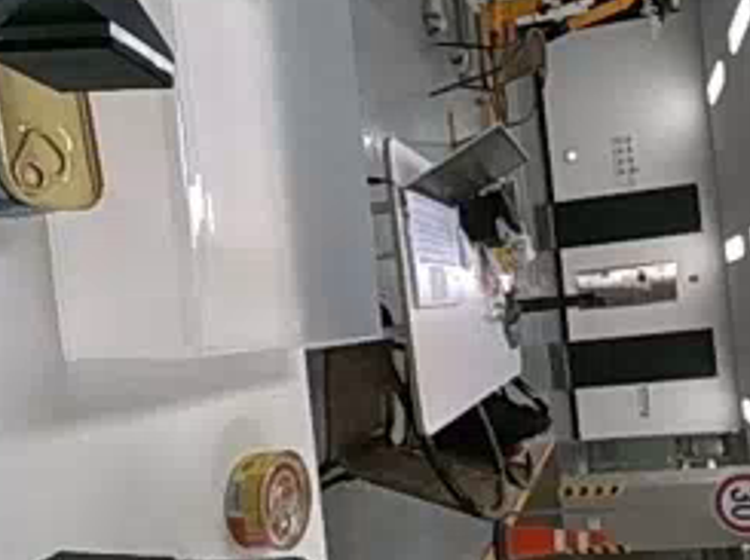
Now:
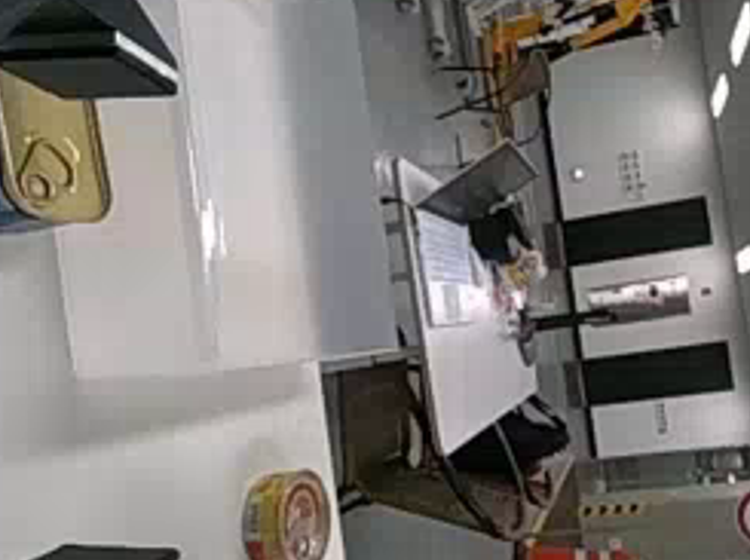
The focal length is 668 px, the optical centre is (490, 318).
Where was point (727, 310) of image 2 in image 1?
[713, 297]
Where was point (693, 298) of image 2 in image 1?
[680, 284]
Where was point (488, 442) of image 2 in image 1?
[470, 422]
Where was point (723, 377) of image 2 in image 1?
[708, 364]
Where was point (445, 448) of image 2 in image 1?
[427, 427]
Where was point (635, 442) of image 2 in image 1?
[617, 425]
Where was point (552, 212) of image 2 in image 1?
[544, 194]
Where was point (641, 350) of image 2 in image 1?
[627, 335]
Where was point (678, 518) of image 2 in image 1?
[656, 501]
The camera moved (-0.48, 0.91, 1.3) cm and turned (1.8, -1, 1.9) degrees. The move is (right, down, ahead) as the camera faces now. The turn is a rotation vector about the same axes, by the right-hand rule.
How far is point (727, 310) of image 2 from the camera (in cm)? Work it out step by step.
Same point in image 1: (713, 297)
Lens distortion: small
With the camera's turn undone = (713, 297) rotated by (-1.8, 1, -1.9) degrees = (725, 310)
Disparity in x = 725 − 727 = -2 px, too small to triangulate
Depth by eye ≈ 702.0 cm
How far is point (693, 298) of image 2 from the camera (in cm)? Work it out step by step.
Same point in image 1: (680, 284)
Lens distortion: small
With the camera's turn undone = (680, 284) rotated by (-1.8, 1, -1.9) degrees = (692, 298)
Disparity in x = 692 − 693 = -1 px, too small to triangulate
Depth by eye ≈ 702.5 cm
